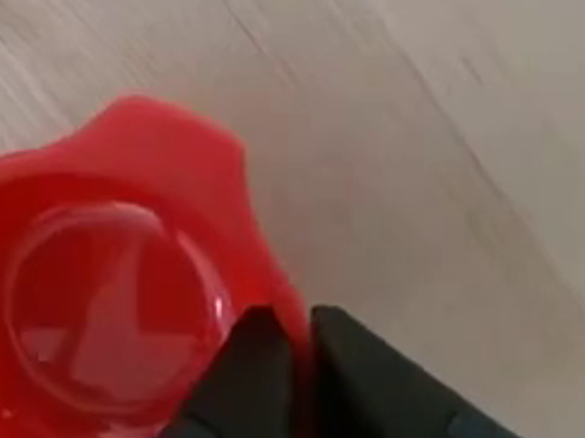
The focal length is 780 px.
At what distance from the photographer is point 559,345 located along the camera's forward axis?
0.444ft

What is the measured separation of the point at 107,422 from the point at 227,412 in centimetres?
5.4

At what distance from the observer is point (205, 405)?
0.074 m

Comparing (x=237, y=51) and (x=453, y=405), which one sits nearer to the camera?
(x=453, y=405)

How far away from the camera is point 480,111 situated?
12.9 centimetres

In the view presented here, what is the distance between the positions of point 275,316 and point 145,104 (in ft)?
0.136

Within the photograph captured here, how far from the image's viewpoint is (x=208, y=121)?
12.3 cm

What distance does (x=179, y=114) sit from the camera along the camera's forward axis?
121 mm

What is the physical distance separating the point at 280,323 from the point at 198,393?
2.4 cm

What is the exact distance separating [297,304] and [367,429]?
32mm

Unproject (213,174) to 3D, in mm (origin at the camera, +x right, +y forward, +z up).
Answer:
(-12, 117, 7)

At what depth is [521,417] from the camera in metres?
0.136

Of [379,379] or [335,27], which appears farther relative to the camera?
[335,27]

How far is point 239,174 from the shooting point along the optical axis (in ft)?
0.391

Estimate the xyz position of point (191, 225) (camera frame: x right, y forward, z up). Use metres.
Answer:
(-0.015, 0.116, -0.001)

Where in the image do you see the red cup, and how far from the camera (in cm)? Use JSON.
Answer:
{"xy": [39, 350], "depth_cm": 11.9}

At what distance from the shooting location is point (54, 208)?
11.6cm

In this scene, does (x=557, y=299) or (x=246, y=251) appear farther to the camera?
(x=557, y=299)
